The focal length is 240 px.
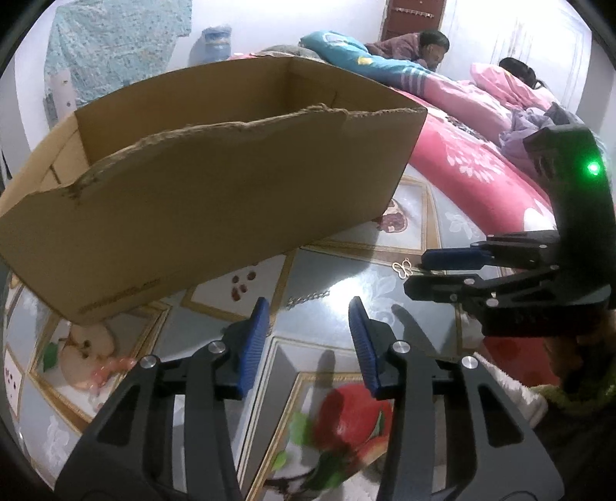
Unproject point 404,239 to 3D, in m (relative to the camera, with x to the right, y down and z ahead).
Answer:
(0.087, -0.005, 0.205)

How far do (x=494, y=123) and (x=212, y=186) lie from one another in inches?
27.53

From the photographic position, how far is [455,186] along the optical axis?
0.270 meters

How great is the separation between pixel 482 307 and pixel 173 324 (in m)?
0.181

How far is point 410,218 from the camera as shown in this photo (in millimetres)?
224

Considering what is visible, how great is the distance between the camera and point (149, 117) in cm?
20.4

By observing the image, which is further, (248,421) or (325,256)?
(325,256)

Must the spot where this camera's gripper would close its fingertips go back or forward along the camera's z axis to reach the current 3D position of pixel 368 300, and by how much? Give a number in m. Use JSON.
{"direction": "forward", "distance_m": 0.032}

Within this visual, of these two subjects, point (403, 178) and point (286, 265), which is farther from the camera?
point (403, 178)

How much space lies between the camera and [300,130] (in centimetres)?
10.3

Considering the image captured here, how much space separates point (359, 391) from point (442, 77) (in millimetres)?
792

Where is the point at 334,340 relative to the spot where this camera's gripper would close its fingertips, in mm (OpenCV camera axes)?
(16, 25, 10)

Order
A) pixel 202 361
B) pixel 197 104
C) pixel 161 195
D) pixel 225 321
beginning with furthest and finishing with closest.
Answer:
pixel 197 104
pixel 225 321
pixel 161 195
pixel 202 361

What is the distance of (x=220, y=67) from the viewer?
0.209m

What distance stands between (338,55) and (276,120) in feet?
2.590

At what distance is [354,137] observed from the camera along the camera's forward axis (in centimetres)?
12.3

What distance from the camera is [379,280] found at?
0.572ft

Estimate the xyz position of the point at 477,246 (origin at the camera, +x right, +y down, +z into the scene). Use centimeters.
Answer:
(13.4, 0.1, 15.4)

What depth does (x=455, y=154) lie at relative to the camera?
28.9 cm

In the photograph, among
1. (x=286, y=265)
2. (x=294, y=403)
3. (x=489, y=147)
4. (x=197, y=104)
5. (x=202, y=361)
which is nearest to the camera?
(x=202, y=361)

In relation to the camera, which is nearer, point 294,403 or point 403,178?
point 294,403

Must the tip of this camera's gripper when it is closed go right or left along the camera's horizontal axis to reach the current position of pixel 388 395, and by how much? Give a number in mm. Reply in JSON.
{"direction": "right", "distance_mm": 25}

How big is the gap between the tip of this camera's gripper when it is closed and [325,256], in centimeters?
6.0

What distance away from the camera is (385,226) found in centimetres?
21.4

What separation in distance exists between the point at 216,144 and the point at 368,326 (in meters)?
0.097

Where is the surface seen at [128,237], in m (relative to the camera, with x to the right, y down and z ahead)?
(-0.091, -0.004, 0.093)

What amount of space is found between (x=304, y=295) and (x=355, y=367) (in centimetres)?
5.9
